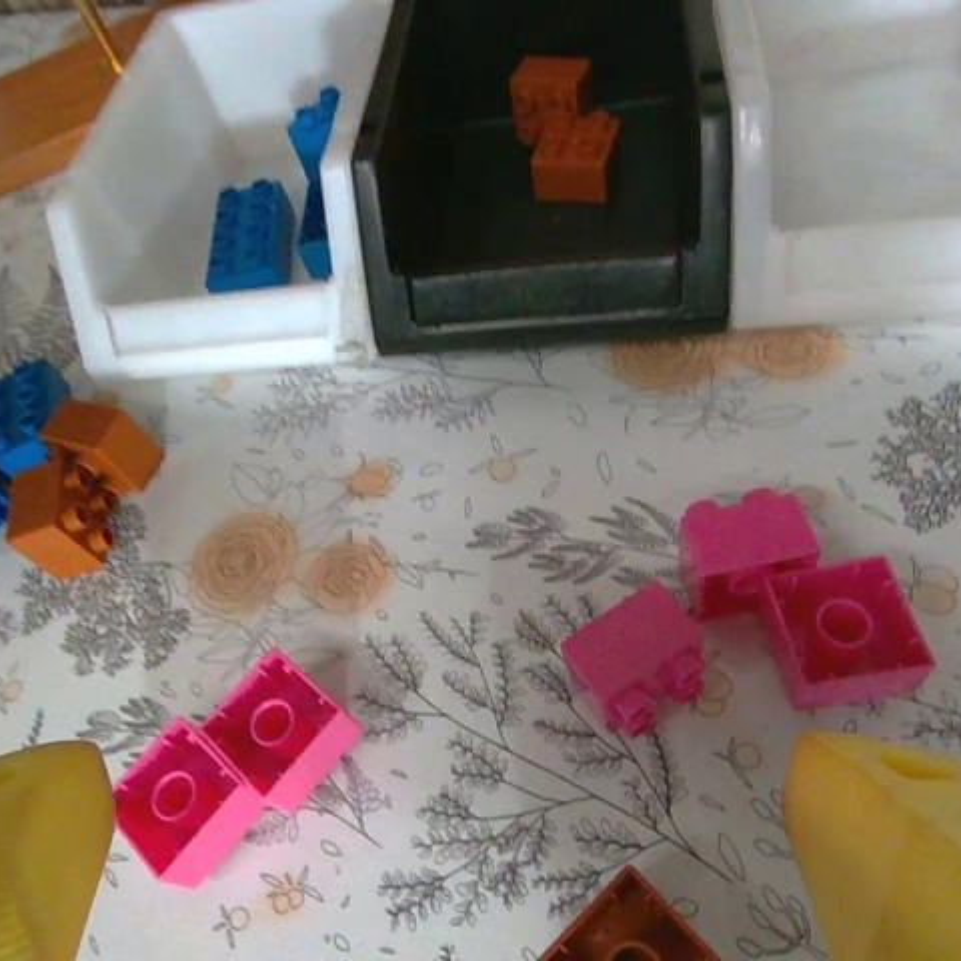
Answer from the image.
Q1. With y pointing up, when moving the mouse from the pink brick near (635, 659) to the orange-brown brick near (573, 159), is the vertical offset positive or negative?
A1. positive

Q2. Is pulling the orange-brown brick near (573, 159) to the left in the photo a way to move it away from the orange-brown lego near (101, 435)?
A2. no

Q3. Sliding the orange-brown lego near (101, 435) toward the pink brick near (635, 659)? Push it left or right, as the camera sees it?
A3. right

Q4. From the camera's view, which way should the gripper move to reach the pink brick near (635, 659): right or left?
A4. right

